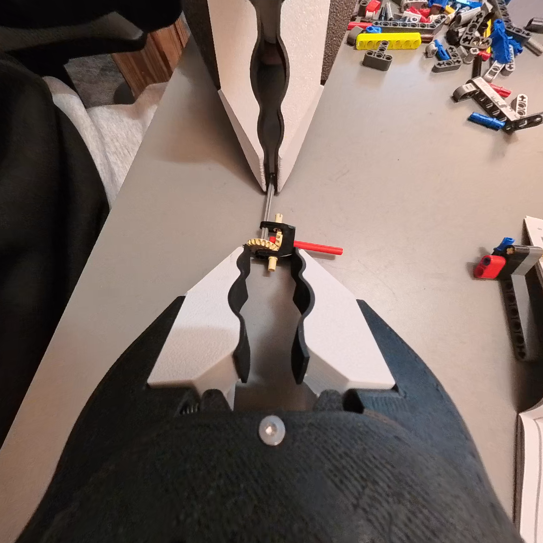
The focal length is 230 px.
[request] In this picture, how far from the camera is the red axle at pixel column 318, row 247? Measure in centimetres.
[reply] 14.7cm
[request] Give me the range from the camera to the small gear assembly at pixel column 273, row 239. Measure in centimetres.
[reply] 14.6cm
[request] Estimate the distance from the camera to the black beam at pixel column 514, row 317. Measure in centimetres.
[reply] 13.6cm
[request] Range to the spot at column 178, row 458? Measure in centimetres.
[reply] 4.5cm
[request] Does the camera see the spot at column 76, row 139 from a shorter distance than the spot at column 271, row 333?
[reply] no
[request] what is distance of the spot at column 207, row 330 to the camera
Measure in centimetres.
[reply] 7.8cm
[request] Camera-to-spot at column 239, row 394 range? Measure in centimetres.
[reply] 13.3cm
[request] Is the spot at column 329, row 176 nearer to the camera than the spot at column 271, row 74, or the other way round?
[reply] the spot at column 329, row 176
